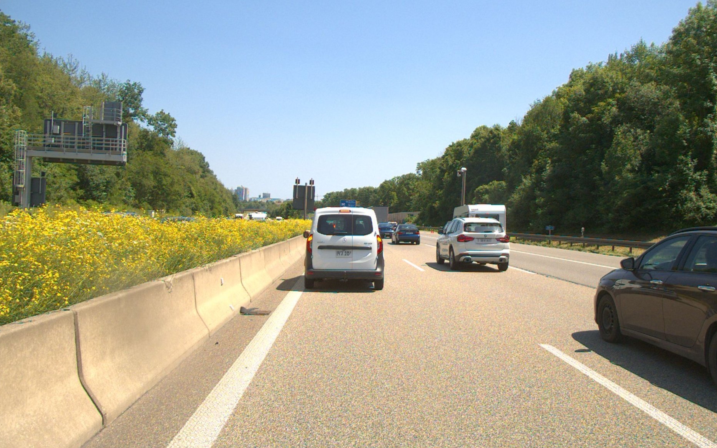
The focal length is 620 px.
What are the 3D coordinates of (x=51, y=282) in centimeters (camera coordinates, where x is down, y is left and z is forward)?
(39, 213, 433)

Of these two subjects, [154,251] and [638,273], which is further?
[638,273]

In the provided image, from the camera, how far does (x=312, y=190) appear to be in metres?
52.5

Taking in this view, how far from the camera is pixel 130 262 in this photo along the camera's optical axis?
19.0 feet

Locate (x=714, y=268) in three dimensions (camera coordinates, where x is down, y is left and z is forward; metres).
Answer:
(0.42, -3.57, 6.19)

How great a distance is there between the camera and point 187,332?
707 cm

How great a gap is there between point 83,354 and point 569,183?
5918 cm

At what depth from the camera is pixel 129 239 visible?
663 centimetres

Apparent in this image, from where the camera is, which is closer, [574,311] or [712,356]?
[712,356]

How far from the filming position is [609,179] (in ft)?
172

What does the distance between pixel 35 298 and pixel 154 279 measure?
8.23 feet

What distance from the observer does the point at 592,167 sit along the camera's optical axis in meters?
53.3

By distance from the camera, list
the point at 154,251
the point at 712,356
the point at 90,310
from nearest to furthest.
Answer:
the point at 90,310, the point at 712,356, the point at 154,251

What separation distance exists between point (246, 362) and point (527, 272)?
46.4 ft

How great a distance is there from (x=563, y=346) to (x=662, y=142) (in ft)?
139

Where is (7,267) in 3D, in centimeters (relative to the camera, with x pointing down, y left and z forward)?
(26, 225, 399)

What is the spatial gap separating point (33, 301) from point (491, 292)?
10924mm

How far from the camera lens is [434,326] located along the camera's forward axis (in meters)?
9.12

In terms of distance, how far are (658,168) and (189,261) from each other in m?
43.2

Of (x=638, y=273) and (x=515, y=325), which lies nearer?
(x=638, y=273)

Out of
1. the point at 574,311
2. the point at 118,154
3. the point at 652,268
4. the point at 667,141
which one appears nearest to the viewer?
the point at 652,268

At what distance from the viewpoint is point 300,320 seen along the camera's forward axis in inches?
372

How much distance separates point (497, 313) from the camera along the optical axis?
10.6 metres
